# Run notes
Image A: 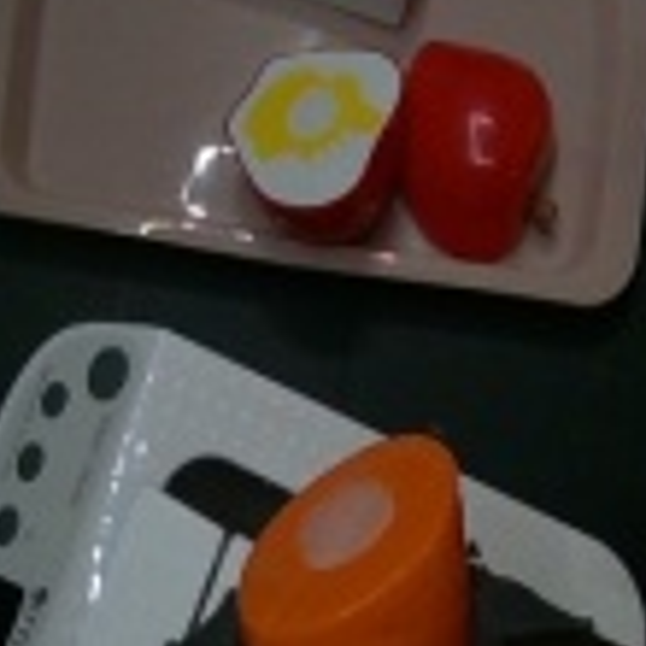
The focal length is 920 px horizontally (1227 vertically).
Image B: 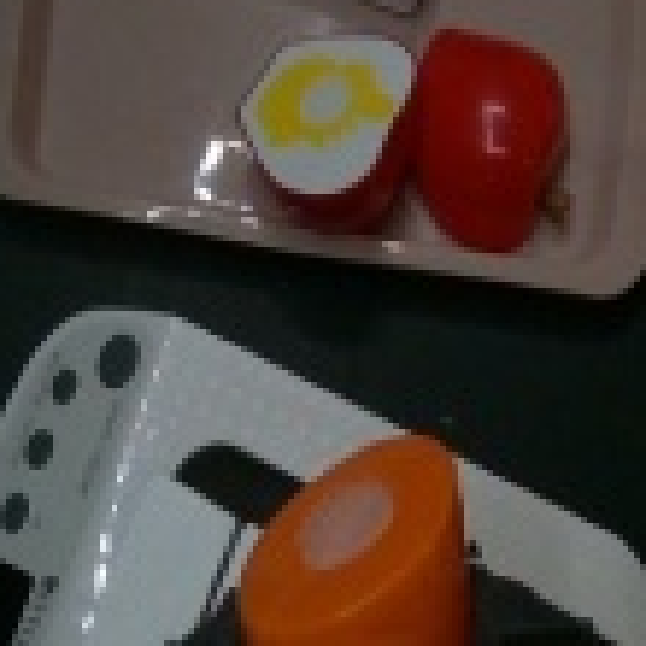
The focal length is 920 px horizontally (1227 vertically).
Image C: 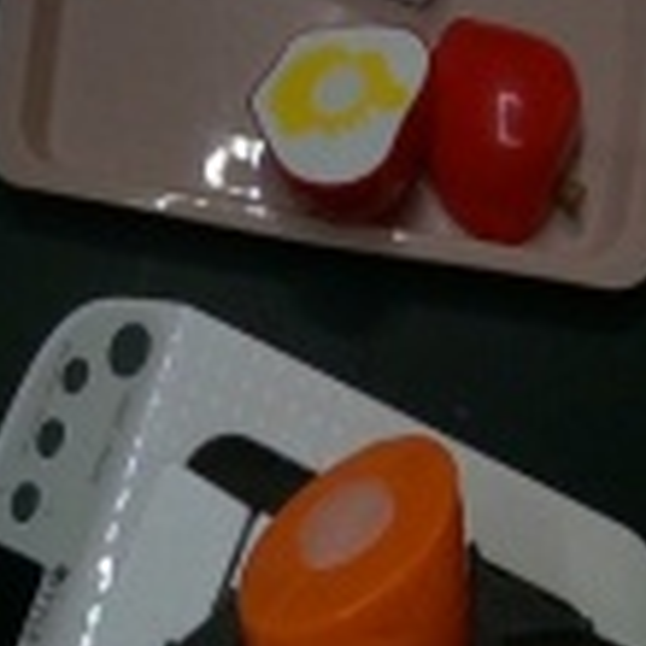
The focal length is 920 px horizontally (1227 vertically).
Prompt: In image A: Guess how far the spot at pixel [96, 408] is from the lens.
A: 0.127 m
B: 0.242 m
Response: B

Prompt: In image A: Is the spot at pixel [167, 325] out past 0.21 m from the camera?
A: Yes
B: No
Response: A

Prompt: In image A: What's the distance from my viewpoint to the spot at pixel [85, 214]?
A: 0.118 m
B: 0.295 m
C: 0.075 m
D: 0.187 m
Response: B

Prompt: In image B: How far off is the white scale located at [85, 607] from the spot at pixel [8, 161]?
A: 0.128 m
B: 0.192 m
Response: A

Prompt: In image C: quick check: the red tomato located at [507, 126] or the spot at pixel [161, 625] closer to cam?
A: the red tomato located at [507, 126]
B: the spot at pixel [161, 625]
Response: B

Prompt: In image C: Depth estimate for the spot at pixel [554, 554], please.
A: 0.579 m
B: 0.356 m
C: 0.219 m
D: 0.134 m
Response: C

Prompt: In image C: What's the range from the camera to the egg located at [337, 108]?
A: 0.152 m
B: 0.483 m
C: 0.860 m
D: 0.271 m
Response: D

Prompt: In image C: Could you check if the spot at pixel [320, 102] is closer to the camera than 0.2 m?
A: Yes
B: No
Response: B

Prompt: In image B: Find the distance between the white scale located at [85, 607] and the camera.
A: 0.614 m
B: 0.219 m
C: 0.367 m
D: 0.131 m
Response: B

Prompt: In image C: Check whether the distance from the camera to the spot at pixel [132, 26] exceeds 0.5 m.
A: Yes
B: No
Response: B

